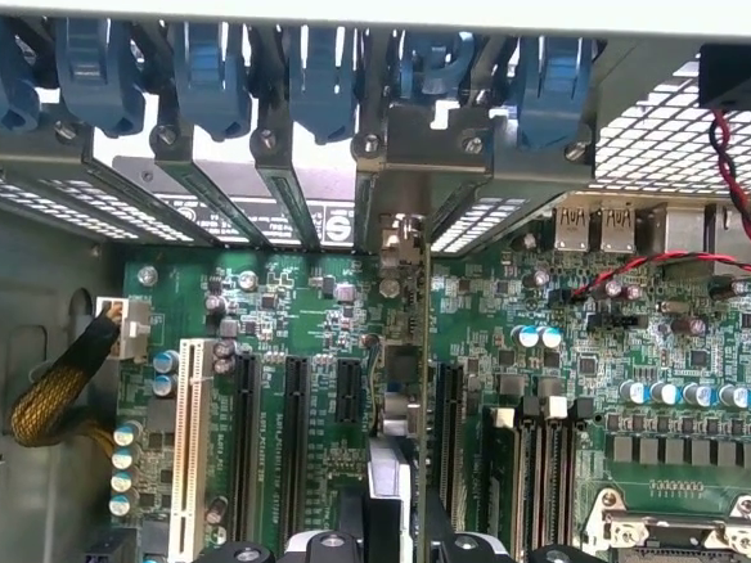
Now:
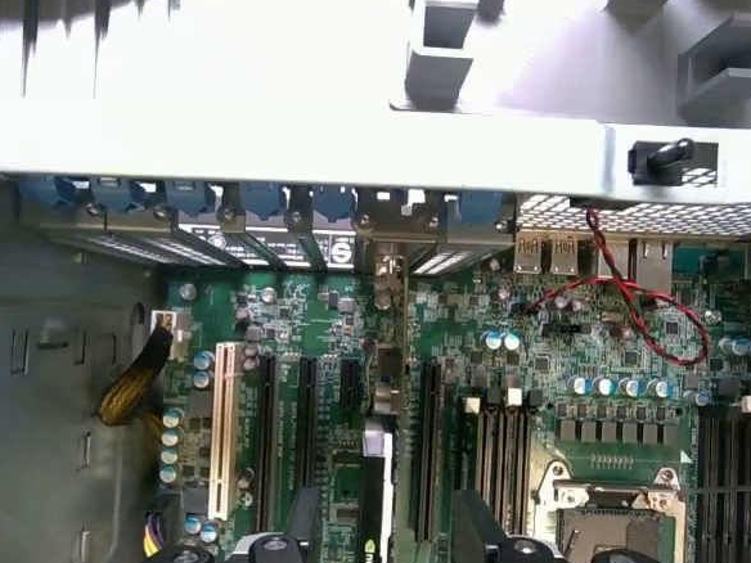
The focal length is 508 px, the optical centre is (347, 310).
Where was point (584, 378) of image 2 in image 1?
[642, 383]
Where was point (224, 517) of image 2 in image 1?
[189, 560]
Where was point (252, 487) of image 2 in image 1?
[226, 521]
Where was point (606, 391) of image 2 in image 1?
[670, 399]
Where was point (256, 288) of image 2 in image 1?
[232, 272]
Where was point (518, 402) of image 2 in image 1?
[563, 414]
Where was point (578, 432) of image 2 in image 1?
[635, 451]
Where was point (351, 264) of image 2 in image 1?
[350, 241]
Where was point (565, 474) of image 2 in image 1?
[618, 504]
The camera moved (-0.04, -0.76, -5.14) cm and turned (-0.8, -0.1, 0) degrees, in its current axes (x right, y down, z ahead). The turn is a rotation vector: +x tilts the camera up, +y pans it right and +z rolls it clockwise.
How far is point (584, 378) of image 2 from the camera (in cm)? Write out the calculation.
Same point in image 1: (642, 383)
Lens distortion: small
Corrected for the turn = (642, 383) rotated by (0.8, 0.1, 0) degrees = (643, 376)
Shift in x = 643 − 584 = 59 px
Pixels from centre = 643 − 347 = 296 px
Depth = (focal length × move right − pixels from centre × move ahead) / shift = (508 × (-0.04) − 296 × (-5.14)) / 59 = (-20.32 − (-1521.44)) / 59 = 1501.12 / 59 = 25.4 cm
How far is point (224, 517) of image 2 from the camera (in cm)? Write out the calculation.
Same point in image 1: (189, 560)
Lens distortion: small
Corrected for the turn = (189, 560) rotated by (0.8, 0.1, 0) degrees = (191, 551)
Shift in y = 551 − 517 = 34 px
Pixels from centre = 551 − 310 = 241 px
Depth = (focal length × move down − pixels from centre × move ahead) / shift = (508 × (-0.76) − 241 × (-5.14)) / 34 = (-386.08 − (-1238.74)) / 34 = 852.66 / 34 = 25.1 cm
